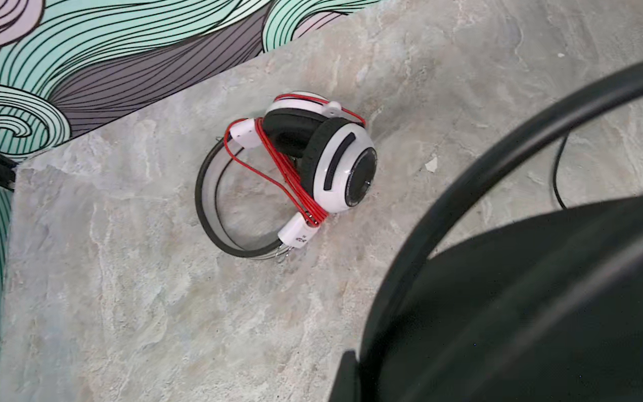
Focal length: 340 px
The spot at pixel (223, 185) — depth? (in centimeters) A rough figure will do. 48 cm
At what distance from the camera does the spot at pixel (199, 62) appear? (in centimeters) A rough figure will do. 58 cm
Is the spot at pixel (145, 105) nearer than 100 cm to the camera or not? Yep
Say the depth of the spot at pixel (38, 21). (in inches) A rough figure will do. 19 in
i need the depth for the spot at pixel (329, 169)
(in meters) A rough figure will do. 0.35 m
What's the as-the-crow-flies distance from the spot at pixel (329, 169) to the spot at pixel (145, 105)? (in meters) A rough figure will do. 0.42 m
